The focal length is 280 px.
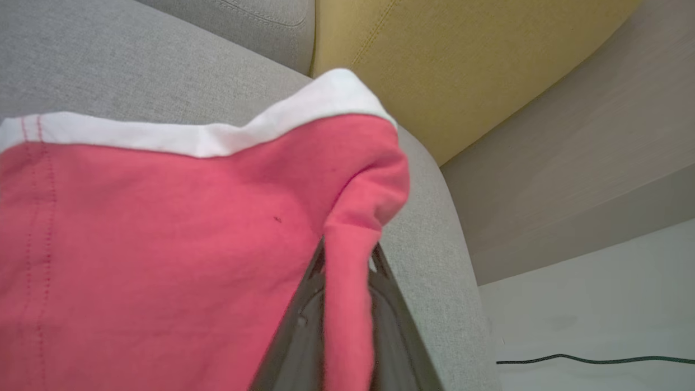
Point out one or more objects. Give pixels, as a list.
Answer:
- white band (160, 137)
- dark cable (601, 362)

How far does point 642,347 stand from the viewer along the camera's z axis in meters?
0.432

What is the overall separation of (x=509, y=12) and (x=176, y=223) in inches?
15.65

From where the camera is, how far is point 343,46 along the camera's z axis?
1.281 ft

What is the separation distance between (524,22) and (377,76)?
0.181 metres

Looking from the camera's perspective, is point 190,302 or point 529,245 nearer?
point 190,302

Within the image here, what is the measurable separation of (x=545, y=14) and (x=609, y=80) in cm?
14.5

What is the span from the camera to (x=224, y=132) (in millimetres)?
186

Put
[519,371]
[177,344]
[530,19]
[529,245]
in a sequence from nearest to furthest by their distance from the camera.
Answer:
[177,344]
[530,19]
[529,245]
[519,371]

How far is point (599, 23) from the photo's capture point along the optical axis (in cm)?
34.0

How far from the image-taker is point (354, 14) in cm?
37.1

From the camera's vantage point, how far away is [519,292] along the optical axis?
2.063 ft

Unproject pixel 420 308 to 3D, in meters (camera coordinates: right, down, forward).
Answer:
(0.058, 0.090, 0.214)

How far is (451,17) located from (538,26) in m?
0.110

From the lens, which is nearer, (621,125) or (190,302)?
(190,302)

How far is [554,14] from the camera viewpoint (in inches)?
12.92

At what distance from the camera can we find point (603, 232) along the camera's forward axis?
45.4cm

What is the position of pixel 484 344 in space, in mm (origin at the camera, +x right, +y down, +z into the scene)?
(129, 139, 248)
